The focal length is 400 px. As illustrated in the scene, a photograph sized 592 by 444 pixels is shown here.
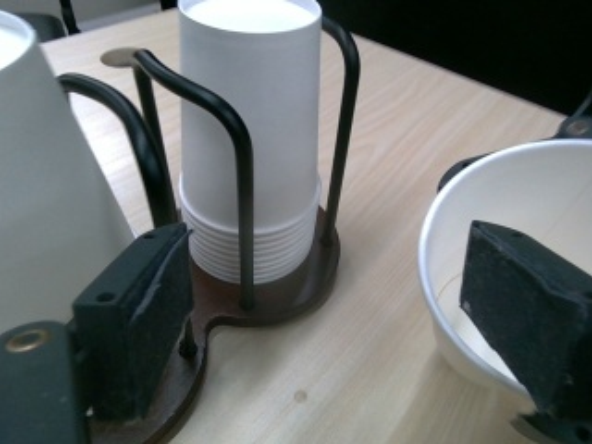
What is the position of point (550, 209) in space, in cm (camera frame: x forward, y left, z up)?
(13.6, -8.6, 0.4)

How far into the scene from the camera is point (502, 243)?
0.085 meters

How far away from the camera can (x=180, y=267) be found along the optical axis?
0.294 feet

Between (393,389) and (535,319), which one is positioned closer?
(535,319)

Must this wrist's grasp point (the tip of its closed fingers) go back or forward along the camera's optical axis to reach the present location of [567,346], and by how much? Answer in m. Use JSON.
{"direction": "back", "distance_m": 0.048}

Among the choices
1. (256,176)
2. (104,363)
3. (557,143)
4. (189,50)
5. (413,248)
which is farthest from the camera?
(413,248)

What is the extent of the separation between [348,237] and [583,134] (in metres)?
0.155

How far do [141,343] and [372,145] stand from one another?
0.999ft

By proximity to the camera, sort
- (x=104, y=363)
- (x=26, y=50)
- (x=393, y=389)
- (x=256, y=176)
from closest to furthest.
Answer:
(x=104, y=363) < (x=26, y=50) < (x=256, y=176) < (x=393, y=389)

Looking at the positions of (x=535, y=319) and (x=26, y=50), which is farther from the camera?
(x=26, y=50)

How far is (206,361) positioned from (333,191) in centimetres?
11.2

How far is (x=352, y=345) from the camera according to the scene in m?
0.216

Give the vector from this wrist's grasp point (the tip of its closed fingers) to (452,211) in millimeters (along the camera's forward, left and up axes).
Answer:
(13, -42, 11)

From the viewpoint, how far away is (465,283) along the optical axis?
0.322 feet

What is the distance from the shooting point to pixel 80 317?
0.209ft

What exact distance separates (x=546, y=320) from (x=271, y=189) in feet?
0.415

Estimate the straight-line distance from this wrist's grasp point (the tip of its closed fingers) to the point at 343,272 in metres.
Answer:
0.139

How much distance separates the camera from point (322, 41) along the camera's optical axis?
0.491 m

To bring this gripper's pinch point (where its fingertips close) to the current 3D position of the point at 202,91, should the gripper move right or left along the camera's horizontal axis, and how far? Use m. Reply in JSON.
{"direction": "left", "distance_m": 0.038}

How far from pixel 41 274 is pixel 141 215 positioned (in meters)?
0.156

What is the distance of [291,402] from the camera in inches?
7.59

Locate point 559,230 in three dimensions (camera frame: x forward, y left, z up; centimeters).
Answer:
(13.9, -9.1, -0.3)

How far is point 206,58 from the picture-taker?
0.142 m

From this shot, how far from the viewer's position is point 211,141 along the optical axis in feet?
0.540

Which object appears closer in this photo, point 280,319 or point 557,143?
point 557,143

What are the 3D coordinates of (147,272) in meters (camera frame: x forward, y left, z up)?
(0.075, 0.028, -0.010)

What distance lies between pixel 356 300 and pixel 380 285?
0.063 feet
